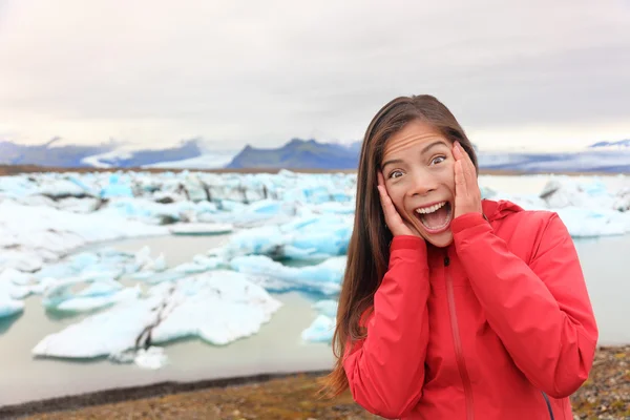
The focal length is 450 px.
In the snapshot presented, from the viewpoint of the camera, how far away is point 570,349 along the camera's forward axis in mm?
952

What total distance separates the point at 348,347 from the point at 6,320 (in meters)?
8.40

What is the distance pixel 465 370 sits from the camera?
1082 mm

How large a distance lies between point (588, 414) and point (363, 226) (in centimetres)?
325

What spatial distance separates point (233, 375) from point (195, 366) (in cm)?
56

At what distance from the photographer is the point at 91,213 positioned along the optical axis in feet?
58.0

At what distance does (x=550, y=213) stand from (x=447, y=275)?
30cm

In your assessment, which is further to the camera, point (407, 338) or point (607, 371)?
point (607, 371)

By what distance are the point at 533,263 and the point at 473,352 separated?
26cm

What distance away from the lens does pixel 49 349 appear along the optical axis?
6.20 m

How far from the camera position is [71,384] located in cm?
537

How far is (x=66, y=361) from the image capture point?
6.07 m

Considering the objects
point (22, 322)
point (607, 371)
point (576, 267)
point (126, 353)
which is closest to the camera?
point (576, 267)

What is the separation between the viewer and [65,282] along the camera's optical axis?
8586 millimetres

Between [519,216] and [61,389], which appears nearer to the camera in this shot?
[519,216]

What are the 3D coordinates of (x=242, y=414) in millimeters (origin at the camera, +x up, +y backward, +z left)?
(-1859, -4117, 664)

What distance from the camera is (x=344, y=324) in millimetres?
1379

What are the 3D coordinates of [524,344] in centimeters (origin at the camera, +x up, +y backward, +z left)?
(-29, -96, -44)

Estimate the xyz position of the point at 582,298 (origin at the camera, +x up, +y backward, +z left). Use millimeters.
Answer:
(-199, -1014, -599)

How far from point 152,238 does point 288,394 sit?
42.9 ft

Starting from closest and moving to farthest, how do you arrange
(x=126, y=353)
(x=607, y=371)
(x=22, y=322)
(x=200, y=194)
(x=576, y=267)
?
1. (x=576, y=267)
2. (x=607, y=371)
3. (x=126, y=353)
4. (x=22, y=322)
5. (x=200, y=194)

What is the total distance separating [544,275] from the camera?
105 cm
